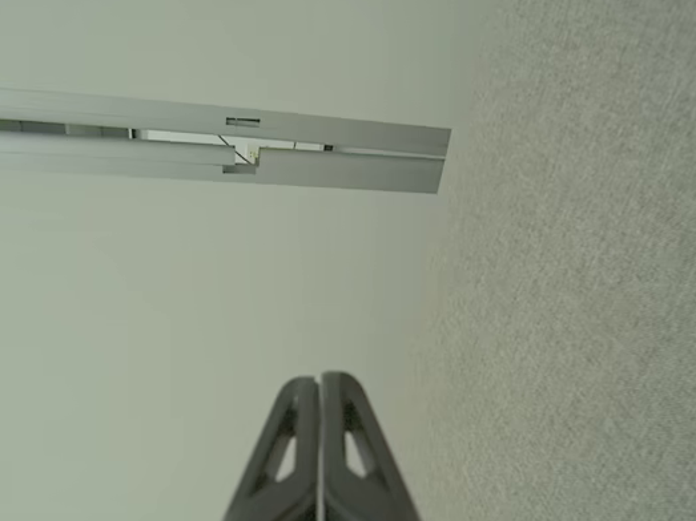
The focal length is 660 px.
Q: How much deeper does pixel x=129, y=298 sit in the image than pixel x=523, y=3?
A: ~440 mm.
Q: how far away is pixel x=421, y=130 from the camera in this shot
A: ~725 mm.
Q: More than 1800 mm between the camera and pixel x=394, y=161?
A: No.
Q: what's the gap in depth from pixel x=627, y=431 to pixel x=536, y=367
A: ~60 mm.
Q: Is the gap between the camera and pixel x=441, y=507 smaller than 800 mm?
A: Yes.
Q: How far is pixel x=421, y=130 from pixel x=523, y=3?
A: ~392 mm.
